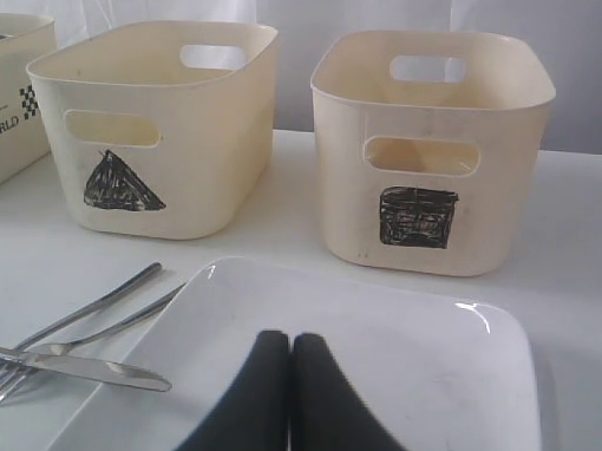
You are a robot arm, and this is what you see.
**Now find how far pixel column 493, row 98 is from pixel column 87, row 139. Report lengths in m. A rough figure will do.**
about 0.36m

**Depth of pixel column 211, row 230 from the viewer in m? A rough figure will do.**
about 0.51m

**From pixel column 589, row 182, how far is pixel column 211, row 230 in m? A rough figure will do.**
about 0.38m

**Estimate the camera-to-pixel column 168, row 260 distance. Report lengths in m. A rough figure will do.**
about 0.49m

